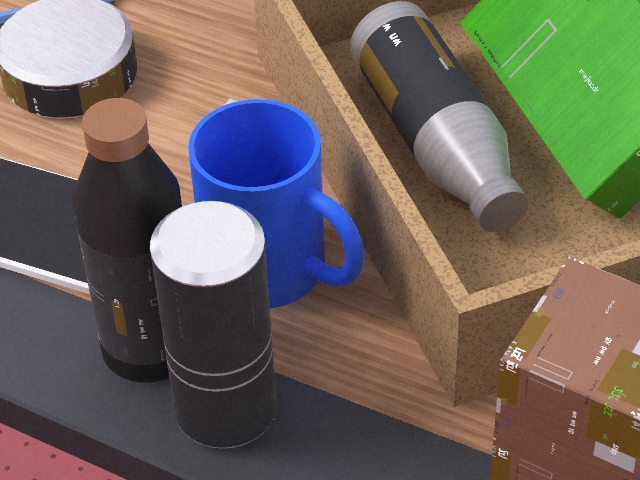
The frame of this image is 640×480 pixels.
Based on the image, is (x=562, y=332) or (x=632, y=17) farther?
(x=632, y=17)

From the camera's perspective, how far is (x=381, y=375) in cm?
86.5

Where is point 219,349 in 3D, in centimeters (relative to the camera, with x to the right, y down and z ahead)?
(-4.7, 5.2, 77.3)

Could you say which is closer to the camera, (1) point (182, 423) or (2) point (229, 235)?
(2) point (229, 235)

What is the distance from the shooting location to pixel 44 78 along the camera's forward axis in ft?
3.22

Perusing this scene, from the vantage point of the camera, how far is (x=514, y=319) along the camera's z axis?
2.676 feet

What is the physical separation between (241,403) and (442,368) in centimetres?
11.2

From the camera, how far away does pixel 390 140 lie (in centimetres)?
98.2

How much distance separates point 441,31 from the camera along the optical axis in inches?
41.32

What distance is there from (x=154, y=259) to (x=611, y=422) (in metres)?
0.22

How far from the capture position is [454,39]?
1.04 meters

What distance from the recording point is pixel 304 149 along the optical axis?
88.4 cm

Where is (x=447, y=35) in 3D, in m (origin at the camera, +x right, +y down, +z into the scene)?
(0.082, -0.131, 1.047)

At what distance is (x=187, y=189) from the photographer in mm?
963

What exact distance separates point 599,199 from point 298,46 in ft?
0.63

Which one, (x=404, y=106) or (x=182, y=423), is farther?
(x=404, y=106)

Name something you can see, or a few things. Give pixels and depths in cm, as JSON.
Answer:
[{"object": "mug", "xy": [281, 208], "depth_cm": 84.5}]

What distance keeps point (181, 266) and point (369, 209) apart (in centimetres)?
18.0
